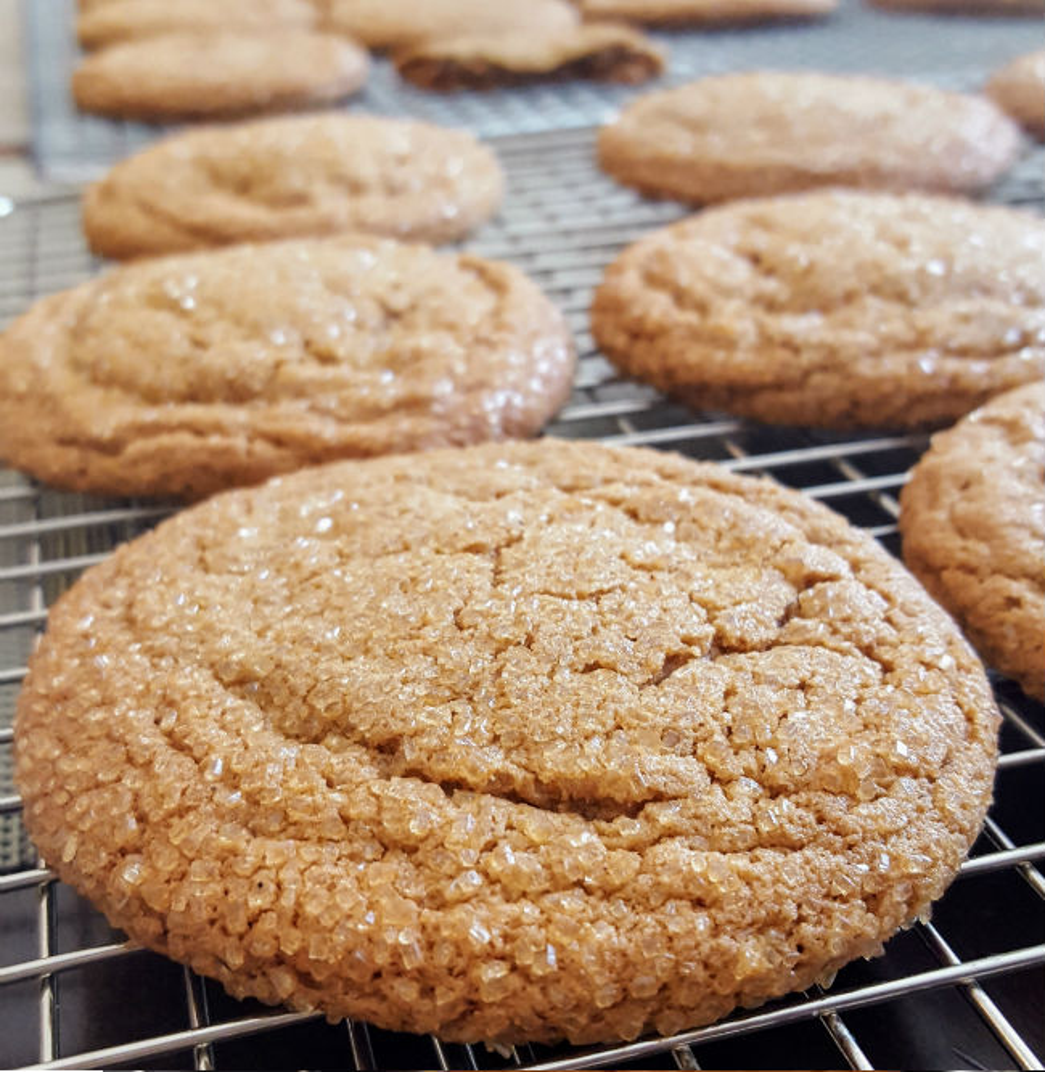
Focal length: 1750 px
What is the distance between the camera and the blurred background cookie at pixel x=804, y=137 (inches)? ~11.3in
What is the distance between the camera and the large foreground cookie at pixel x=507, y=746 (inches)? ~6.8in
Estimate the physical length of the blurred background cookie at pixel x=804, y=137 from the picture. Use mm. ~69mm
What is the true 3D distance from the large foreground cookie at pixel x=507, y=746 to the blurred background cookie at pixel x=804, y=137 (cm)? ~15.0cm
